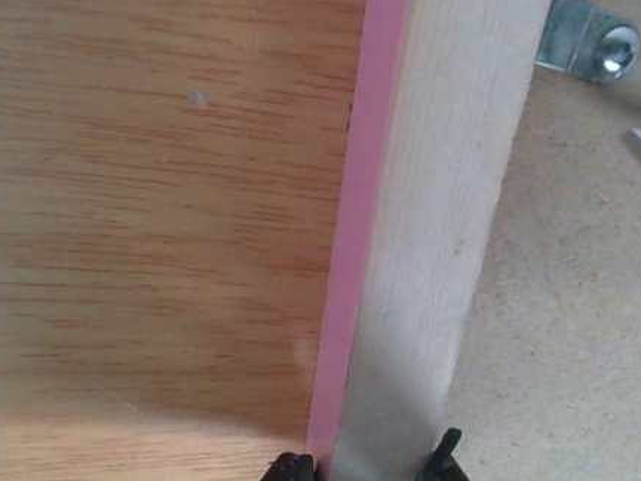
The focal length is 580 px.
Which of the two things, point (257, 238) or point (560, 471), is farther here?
point (560, 471)

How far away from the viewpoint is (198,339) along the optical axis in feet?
0.303

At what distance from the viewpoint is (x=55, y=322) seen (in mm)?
88

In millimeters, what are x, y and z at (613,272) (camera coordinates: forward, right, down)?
(96, 50, 5)

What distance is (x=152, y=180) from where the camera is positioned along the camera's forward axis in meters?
0.081

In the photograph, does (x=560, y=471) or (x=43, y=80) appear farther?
(x=560, y=471)

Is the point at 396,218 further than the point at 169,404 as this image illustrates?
No

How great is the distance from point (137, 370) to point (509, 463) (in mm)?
74

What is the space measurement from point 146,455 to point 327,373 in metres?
0.038

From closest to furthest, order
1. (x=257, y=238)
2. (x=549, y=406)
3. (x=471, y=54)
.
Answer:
(x=471, y=54), (x=257, y=238), (x=549, y=406)

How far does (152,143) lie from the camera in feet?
0.259

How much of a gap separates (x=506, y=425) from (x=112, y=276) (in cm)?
7.6

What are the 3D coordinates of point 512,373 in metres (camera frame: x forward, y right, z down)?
(0.102, 0.035, 0.024)

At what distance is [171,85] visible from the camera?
76 millimetres

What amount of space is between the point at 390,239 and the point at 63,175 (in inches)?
1.74

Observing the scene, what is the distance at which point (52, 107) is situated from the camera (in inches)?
2.97

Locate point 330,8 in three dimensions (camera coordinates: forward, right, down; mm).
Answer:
(75, 1, -29)

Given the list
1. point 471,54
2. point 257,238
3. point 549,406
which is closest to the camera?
point 471,54

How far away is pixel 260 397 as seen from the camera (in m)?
0.099

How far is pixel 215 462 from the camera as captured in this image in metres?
0.104

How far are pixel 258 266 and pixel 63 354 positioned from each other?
1.30 inches

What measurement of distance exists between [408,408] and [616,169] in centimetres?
5.0

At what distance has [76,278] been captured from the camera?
0.085 m
